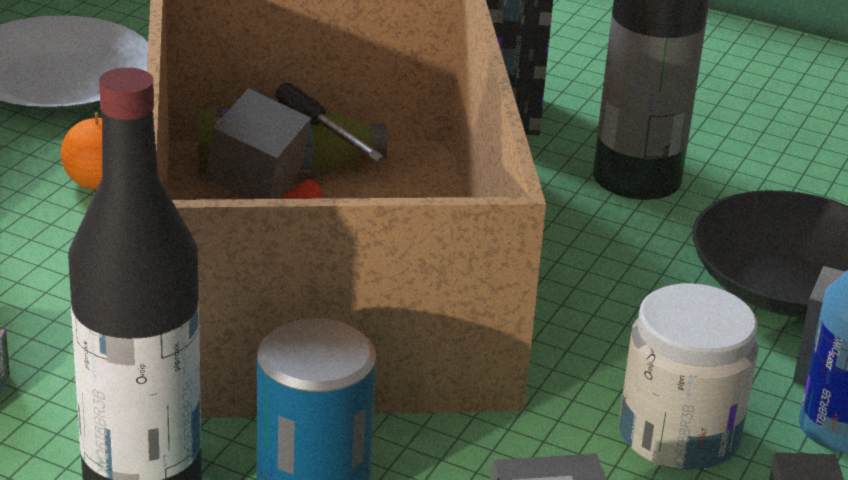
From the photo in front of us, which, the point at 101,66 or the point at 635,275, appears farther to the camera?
the point at 101,66

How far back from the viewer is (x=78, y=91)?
5.304 feet

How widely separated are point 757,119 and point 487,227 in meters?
0.538

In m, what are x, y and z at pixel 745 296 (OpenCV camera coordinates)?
(0.239, 0.042, 1.358)

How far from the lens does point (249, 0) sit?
58.61 inches

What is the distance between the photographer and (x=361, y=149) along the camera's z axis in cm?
144.7

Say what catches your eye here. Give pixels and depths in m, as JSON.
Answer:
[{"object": "jar", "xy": [689, 376], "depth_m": 1.181}, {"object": "can", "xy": [315, 402], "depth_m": 1.114}]

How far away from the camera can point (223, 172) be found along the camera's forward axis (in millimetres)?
1428

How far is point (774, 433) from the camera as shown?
4.161ft

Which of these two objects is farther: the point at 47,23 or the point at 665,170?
the point at 47,23

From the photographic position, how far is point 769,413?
128.7 cm

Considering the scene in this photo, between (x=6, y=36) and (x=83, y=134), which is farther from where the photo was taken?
(x=6, y=36)

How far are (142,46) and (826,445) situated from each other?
0.739 metres

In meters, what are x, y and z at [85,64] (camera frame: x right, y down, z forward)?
(-0.307, -0.159, 1.660)

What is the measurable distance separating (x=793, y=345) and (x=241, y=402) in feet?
1.363

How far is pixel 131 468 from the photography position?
1123mm

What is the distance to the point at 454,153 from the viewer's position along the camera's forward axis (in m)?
1.559

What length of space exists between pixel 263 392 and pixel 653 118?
0.488 metres
